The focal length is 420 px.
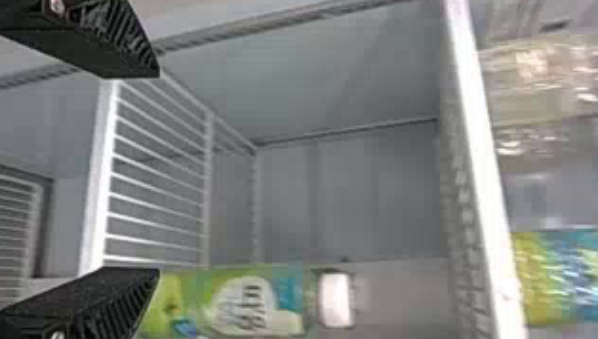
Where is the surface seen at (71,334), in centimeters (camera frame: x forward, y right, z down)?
(11.8, -6.5, 4.7)

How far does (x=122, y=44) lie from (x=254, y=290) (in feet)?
0.72

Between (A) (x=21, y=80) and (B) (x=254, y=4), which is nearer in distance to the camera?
(B) (x=254, y=4)

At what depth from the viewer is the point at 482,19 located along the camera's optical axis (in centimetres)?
36.9

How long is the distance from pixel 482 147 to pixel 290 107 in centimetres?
32.0

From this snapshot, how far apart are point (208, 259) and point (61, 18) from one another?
1.261 ft

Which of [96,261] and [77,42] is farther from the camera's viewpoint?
[96,261]

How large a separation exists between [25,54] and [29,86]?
0.244 feet

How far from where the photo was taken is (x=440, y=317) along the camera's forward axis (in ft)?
1.76

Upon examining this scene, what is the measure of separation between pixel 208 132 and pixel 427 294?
353mm

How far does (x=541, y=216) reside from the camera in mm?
547

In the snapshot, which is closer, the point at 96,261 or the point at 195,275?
the point at 96,261

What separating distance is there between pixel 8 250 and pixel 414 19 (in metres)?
0.76

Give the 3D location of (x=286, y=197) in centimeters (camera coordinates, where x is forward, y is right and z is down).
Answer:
(65.1, -2.0, 4.3)

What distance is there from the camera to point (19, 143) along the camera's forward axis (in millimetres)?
622

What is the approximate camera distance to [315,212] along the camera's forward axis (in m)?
0.63

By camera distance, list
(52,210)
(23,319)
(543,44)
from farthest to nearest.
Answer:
(52,210)
(543,44)
(23,319)

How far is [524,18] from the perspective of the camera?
0.37 meters

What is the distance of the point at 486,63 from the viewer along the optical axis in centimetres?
28.8

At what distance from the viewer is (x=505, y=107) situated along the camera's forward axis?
292 mm

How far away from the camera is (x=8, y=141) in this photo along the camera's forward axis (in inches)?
23.99

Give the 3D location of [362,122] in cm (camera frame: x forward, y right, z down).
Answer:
(59.3, 9.1, -6.7)

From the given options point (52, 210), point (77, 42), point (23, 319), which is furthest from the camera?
point (52, 210)
